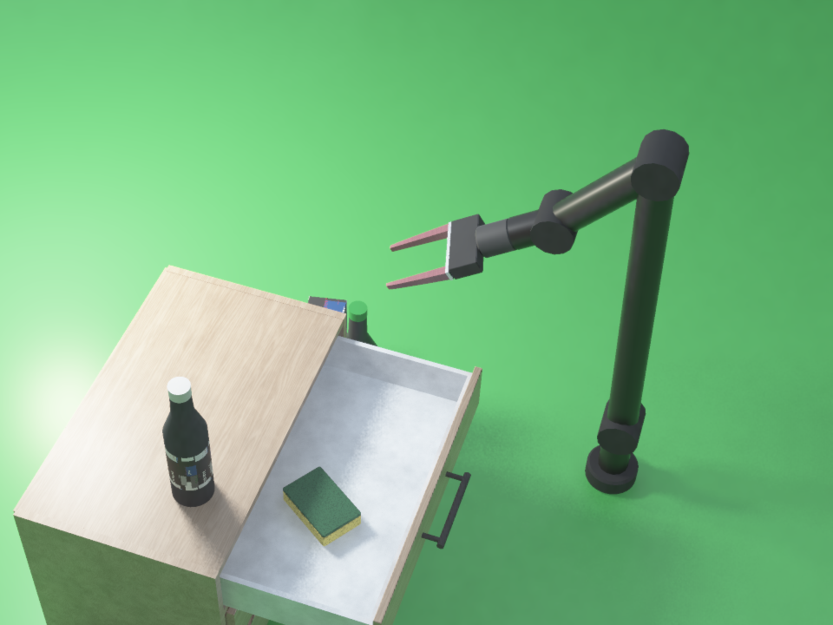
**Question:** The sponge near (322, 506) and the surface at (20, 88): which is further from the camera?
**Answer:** the surface at (20, 88)

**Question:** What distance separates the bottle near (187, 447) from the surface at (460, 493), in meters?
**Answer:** 0.42 meters

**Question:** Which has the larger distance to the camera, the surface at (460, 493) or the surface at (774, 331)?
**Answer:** the surface at (774, 331)

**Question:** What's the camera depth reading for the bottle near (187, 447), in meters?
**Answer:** 1.92 meters

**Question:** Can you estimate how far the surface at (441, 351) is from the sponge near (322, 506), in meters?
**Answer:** 0.60 meters

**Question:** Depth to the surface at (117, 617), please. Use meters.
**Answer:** 2.13 meters

